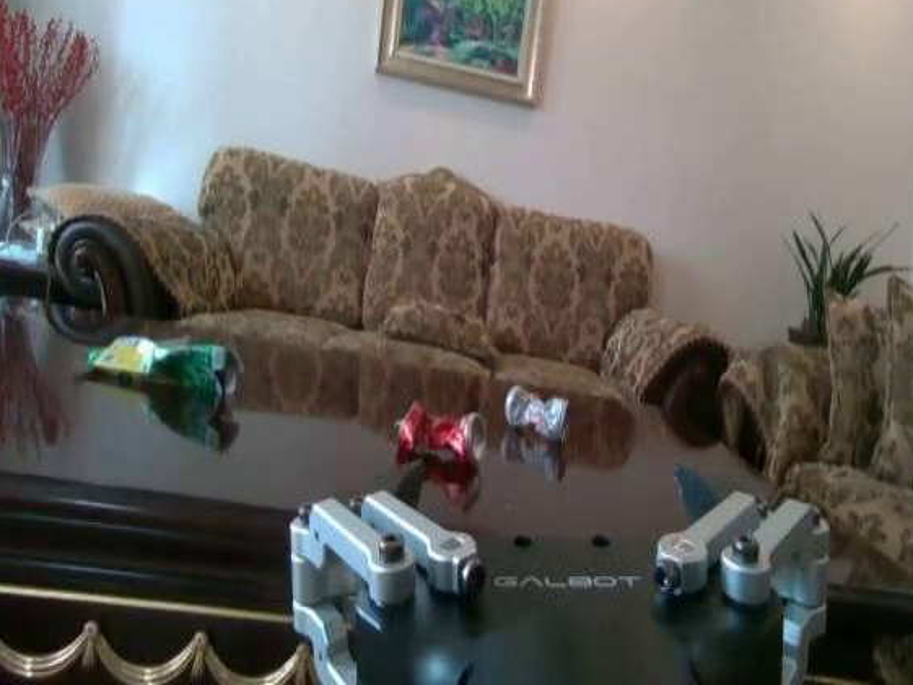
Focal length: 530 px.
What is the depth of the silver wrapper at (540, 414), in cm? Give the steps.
True span ≈ 11.5 cm
Opposite edges: (505, 404), (565, 421)
Span in pixels = √((565 − 505)² + (421 − 404)²) = 62 px
Depth = focal length × true span / span in pixels = 530 × 11.5 / 62 = 98.3 cm
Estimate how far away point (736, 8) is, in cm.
281.1
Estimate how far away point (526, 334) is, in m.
2.37
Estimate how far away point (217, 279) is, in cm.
210.1
